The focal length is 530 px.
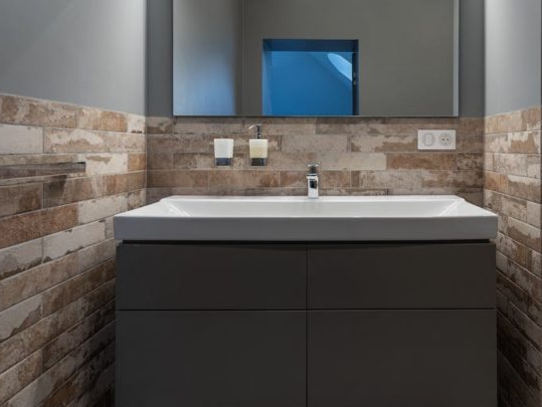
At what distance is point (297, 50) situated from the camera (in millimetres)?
2073

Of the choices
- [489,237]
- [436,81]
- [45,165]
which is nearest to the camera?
[45,165]

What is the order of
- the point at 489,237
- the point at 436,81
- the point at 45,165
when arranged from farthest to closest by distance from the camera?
the point at 436,81, the point at 489,237, the point at 45,165

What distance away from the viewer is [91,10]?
1647 mm

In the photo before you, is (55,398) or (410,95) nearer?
(55,398)

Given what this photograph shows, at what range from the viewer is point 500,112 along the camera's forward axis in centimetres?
179

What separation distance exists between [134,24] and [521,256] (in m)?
1.60

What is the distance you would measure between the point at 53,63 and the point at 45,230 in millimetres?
441

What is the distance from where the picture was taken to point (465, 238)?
1461mm

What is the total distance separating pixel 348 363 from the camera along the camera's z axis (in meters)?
1.53

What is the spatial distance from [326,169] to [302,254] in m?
0.66

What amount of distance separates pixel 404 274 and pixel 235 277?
0.48 m

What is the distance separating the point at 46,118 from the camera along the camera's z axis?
1438mm

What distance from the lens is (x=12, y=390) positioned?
4.45ft

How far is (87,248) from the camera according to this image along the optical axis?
1.70 metres

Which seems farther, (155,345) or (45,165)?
(155,345)

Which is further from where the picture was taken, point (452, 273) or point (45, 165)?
point (452, 273)

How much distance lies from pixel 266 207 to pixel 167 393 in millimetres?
671

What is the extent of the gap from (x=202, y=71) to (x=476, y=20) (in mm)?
1127

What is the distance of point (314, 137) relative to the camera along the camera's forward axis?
210 cm

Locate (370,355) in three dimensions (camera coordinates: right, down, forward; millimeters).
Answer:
(286, 426, 1516)

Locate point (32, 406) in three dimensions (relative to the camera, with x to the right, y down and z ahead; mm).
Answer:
(-578, 492, 1449)

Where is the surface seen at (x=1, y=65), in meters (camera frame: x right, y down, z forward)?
(-0.60, -0.32, 1.25)
